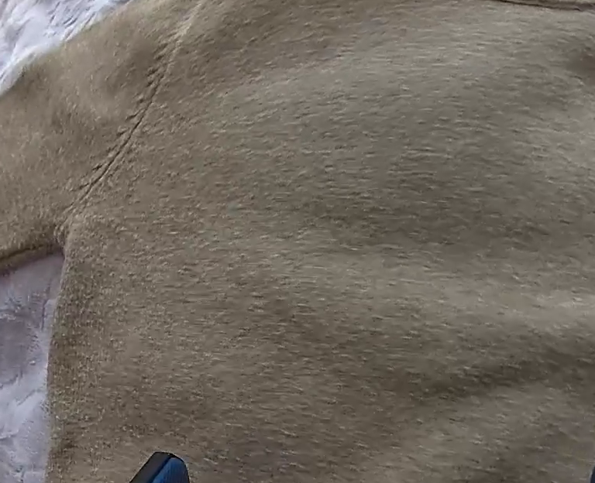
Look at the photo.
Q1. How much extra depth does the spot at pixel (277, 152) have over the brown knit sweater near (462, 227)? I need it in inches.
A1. around 1.0 in

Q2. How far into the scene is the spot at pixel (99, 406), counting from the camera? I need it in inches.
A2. around 6.9 in

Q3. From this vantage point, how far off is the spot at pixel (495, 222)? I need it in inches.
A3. around 6.0 in

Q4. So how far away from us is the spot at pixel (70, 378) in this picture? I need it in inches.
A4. around 7.3 in

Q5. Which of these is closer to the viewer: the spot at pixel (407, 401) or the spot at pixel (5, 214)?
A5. the spot at pixel (407, 401)

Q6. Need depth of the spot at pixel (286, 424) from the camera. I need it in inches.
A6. around 5.8 in

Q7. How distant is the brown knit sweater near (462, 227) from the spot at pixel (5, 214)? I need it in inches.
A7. around 9.0 in

